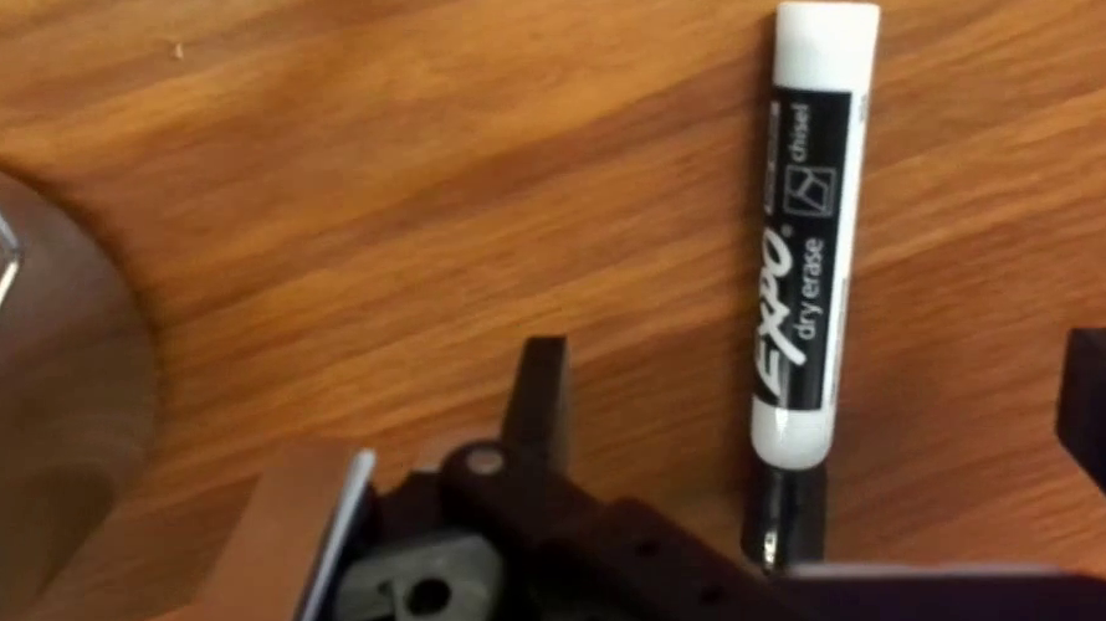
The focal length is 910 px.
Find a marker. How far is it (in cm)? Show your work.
Pixel: (824, 61)
Edge pixels: (758, 283), (848, 289)
Span in pixels = √((848 - 758)² + (289 - 283)²) = 90 px
Real span ≈ 1.7 cm
Distance = focal length × real span / span in pixels = 910 × 1.7 / 90 = 17.2 cm
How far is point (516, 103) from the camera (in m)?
0.176
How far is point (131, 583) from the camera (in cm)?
19.7
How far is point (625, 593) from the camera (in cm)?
8.4
